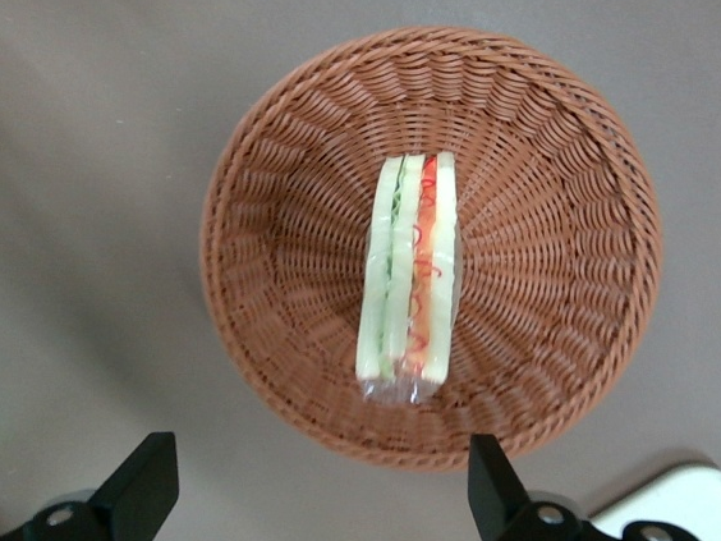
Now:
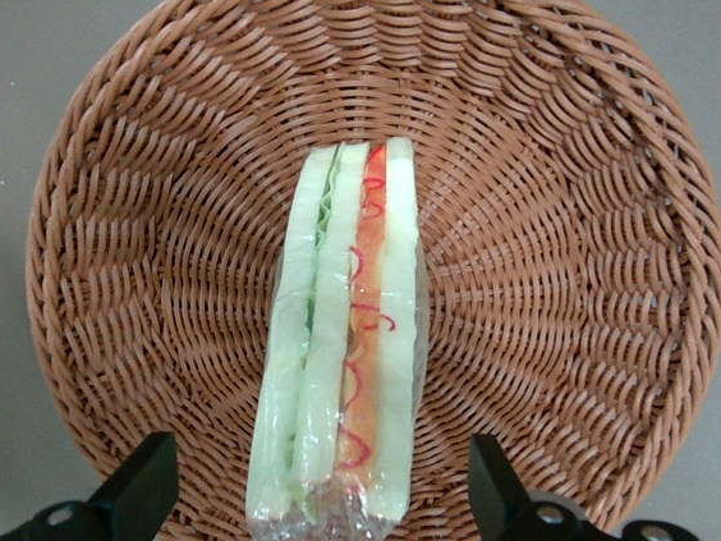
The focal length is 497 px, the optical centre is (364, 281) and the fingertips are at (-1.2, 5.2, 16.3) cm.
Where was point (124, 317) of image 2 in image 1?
[254, 270]
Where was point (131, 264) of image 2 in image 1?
[259, 233]
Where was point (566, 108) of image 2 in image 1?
[559, 133]
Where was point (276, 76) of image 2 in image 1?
[362, 107]
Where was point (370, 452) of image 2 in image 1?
[426, 343]
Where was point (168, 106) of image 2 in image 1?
[292, 130]
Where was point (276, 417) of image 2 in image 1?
[372, 323]
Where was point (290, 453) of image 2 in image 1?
[381, 344]
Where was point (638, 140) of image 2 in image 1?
[603, 157]
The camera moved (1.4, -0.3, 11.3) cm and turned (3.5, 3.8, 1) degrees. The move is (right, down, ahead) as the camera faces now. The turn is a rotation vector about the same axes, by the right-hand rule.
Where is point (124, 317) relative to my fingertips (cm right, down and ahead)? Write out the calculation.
Match in image 1: (254, 270)
Lens distortion: small
With the camera's turn undone = (254, 270) rotated by (-3.5, -3.8, -1) degrees = (219, 303)
Disparity in x = 219 - 124 = 95 px
Pixels from centre = 219 - 364 = -145 px
Depth = (focal length * move right - pixels from centre * move ahead) / disparity = (497 * 1.4 - (-145) * 11.3) / 95 = (695.8 - (-1638.5)) / 95 = 2334.3 / 95 = 24.6 cm
Right of the camera = (x - centre x) * depth / focal length = (124 - 364) * 24.6 / 497 = -11.9 cm
Down from the camera = (y - centre y) * depth / focal length = (317 - 281) * 24.6 / 497 = 1.8 cm
From the fingertips = (right, down, depth) - fingertips = (-11.9, 1.8, 24.6) - (-1.2, 5.2, 16.3) = (-10.7, -3.4, 8.3) cm
Is that point where the fingertips would close? no
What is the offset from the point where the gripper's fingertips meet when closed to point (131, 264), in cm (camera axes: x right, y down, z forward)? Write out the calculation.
Match in image 1: (259, 233)
Lens distortion: small
With the camera's turn undone = (259, 233) rotated by (-3.5, -3.8, -1) degrees = (224, 265)
Disparity in x = 224 - 131 = 93 px
Pixels from centre = 224 - 364 = -140 px
Depth = (focal length * move right - pixels from centre * move ahead) / disparity = (497 * 1.4 - (-140) * 11.3) / 93 = (695.8 - (-1582)) / 93 = 2277.8 / 93 = 24.5 cm
Right of the camera = (x - centre x) * depth / focal length = (131 - 364) * 24.5 / 497 = -11.5 cm
Down from the camera = (y - centre y) * depth / focal length = (264 - 281) * 24.5 / 497 = -0.8 cm
From the fingertips = (right, down, depth) - fingertips = (-11.5, -0.8, 24.5) - (-1.2, 5.2, 16.3) = (-10.3, -6.0, 8.2) cm
Is that point where the fingertips would close? no
